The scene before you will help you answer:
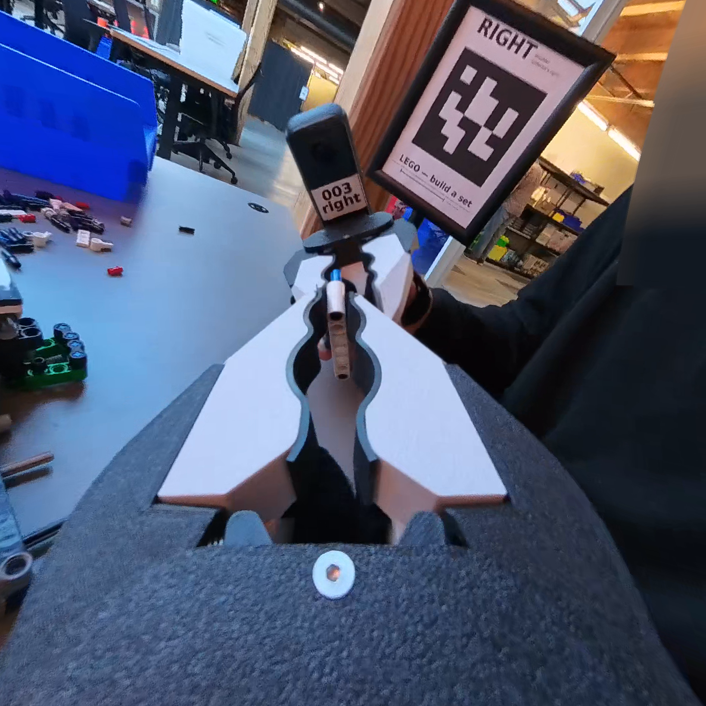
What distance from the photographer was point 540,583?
0.056 meters

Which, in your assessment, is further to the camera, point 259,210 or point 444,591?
point 259,210

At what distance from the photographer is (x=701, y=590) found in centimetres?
22.3

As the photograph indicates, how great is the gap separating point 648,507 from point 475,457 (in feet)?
0.905

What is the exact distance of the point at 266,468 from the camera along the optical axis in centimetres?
6.9

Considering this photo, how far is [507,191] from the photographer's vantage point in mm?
580

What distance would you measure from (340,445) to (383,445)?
17.0cm

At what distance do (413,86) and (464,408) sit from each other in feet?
2.251

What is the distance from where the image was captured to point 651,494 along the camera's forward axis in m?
0.263

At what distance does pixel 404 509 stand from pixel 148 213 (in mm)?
421

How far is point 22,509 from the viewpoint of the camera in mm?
134

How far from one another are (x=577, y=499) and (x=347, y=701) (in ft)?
0.165

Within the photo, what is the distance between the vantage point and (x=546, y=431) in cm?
35.7

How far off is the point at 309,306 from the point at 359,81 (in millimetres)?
777

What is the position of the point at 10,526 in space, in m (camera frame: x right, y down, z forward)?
(-0.121, 0.061, 0.121)

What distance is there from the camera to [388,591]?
0.165 ft

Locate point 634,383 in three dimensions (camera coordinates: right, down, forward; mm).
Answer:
(227, 23, 293)

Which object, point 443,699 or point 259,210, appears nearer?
point 443,699

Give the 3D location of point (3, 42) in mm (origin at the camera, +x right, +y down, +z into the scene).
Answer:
(-409, -363, 366)

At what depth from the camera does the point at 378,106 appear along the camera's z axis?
695 mm
